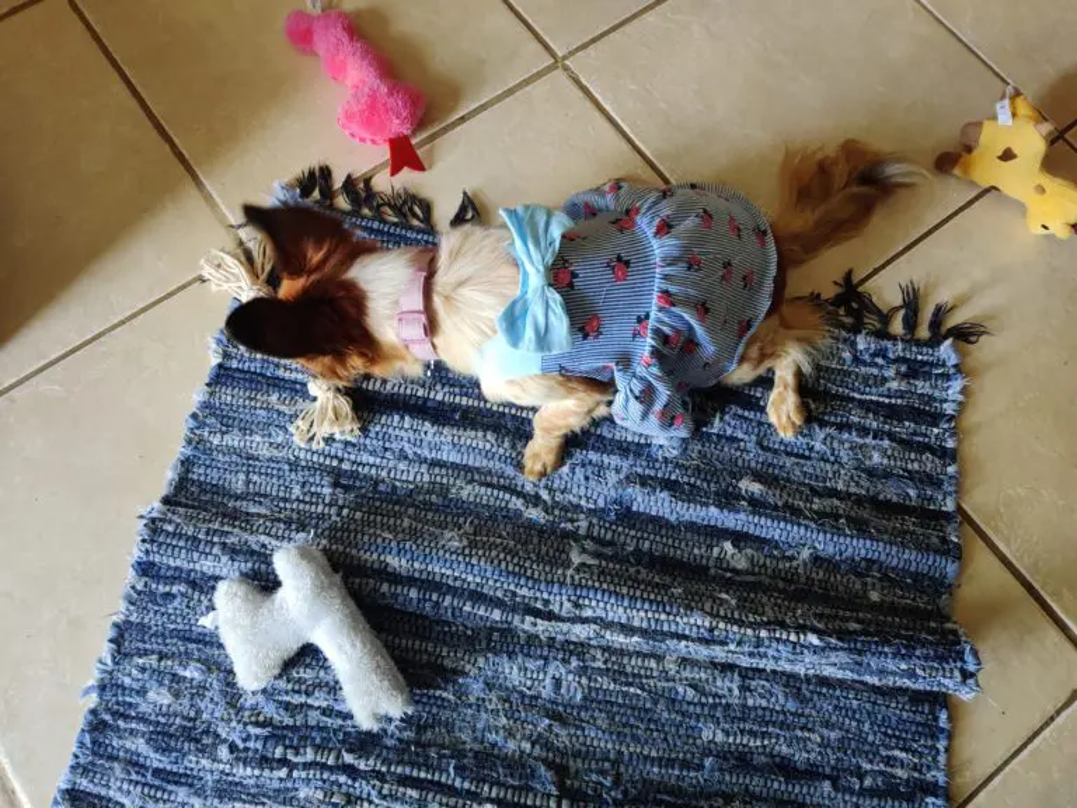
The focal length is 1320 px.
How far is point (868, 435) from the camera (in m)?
1.137
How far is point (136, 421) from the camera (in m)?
1.153
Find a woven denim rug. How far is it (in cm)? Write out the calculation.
Pixel: (560, 596)
Endpoints: (111, 631), (952, 568)
Size in pixels = sqrt((952 - 111)**2 + (631 - 568)**2) = 843 px
True size ~ 69.2 cm
Distance = focal length * true size / size in pixels = 1320 * 69.2 / 843 = 108.4 cm
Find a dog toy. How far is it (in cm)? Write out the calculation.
Pixel: (306, 623)
Endpoints: (222, 581), (410, 700)
Size in pixels = sqrt((410 - 222)**2 + (700 - 581)**2) = 222 px
True size ~ 17.7 cm
Distance = focal length * true size / size in pixels = 1320 * 17.7 / 222 = 105.2 cm
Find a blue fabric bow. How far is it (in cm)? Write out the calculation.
Pixel: (536, 291)
Endpoints: (534, 205), (537, 352)
Size in pixels = sqrt((537 - 534)**2 + (352 - 205)**2) = 147 px
True size ~ 10.4 cm
Distance = focal length * true size / size in pixels = 1320 * 10.4 / 147 = 93.4 cm
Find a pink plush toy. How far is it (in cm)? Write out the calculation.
Pixel: (365, 84)
Endpoints: (305, 11), (425, 169)
Size in pixels = sqrt((425 - 305)**2 + (169 - 11)**2) = 198 px
True size ~ 18.2 cm
Distance = focal length * true size / size in pixels = 1320 * 18.2 / 198 = 121.3 cm
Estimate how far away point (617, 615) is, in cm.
107.1
